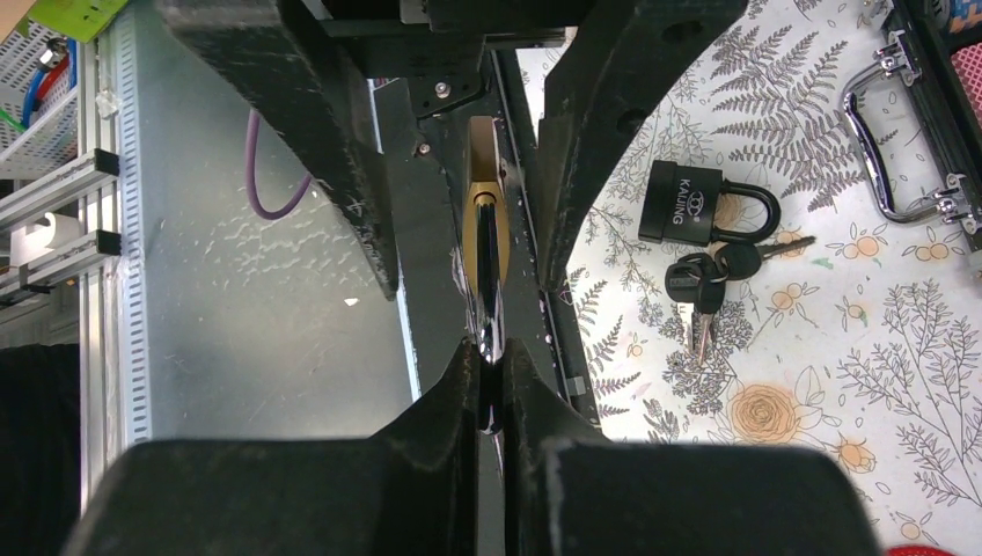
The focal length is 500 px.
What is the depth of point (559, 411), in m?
0.09
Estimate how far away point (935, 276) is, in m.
0.30
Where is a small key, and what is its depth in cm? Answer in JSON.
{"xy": [741, 257], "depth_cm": 34.1}
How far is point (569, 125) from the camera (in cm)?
13.3
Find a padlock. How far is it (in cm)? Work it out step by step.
Location: (687, 188)
Edges: (645, 199), (778, 221)
Apparent span = sqrt((778 - 645)^2 + (221 - 199)^2) = 135 px
Physical span ≈ 8.8 cm
Distance from the camera = focal length * physical span / apparent span = 500 * 8.8 / 135 = 32.6 cm
